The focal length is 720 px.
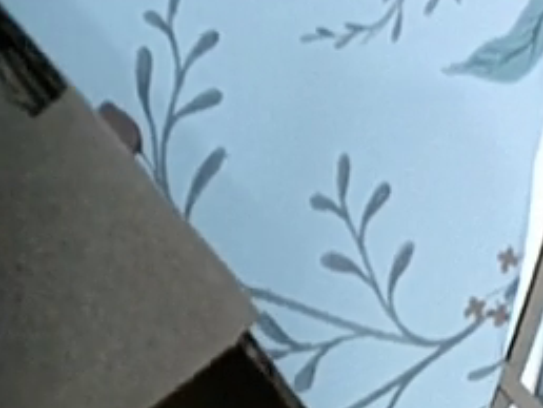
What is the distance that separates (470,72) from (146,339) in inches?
3.53

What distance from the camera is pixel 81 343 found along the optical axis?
63mm

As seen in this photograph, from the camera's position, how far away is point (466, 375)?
0.13 m

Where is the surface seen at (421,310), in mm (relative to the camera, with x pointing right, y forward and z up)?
(27, 126, -19)

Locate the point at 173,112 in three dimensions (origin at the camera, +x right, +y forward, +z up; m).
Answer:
(-0.017, 0.122, 0.016)

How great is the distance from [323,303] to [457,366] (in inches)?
1.11

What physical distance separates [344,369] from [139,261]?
6.8cm

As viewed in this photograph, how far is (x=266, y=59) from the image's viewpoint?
0.410ft

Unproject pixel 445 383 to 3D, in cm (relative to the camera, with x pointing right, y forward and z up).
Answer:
(3.2, 12.5, -3.2)

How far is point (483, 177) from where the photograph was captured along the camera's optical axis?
0.13m

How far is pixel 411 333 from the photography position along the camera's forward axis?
0.12m

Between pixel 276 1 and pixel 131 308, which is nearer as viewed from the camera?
pixel 131 308

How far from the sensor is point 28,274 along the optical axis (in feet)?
0.21

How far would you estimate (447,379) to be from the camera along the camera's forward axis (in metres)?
0.12

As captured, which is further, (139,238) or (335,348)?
(335,348)

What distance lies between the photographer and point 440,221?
0.417ft

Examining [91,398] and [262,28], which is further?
[262,28]

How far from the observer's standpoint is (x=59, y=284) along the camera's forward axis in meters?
0.06

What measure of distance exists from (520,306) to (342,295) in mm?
47
